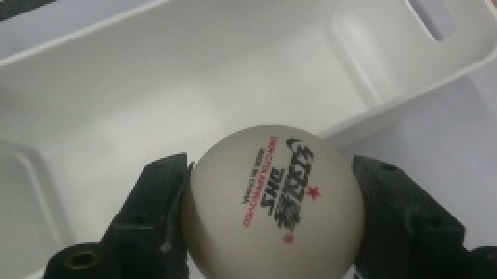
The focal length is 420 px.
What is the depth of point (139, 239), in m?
0.07
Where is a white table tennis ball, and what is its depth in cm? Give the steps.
Location: (274, 199)
Endpoints: (183, 216), (363, 216)
Size in the image = 363 − 183 = 180 px
Actual size ≈ 3.8 cm
Depth = focal length × actual size ÷ size in the image = 420 × 3.8 ÷ 180 = 8.9 cm
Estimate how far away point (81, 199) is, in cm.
26.9
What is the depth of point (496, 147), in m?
0.28
